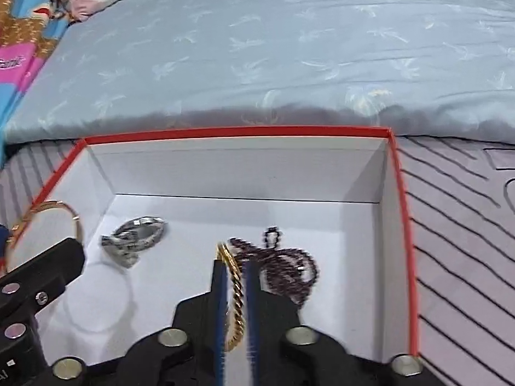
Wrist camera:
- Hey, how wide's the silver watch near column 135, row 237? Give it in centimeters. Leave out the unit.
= 2.6
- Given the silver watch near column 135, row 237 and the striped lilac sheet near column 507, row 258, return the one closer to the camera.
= striped lilac sheet
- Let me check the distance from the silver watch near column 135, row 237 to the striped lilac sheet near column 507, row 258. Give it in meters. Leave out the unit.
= 0.263
